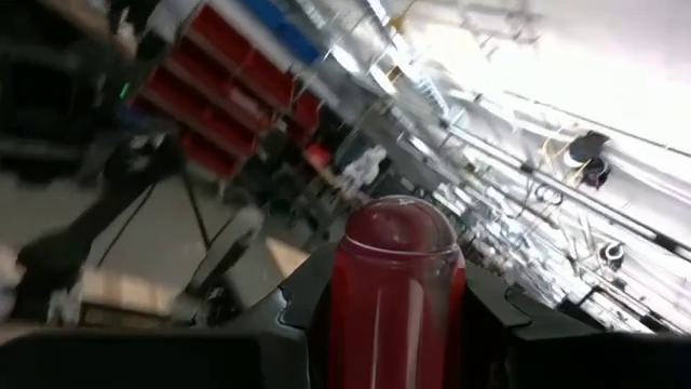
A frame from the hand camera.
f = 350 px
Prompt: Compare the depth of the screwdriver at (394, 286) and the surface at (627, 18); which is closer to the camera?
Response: the screwdriver at (394, 286)

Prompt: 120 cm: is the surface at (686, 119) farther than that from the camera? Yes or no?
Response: yes

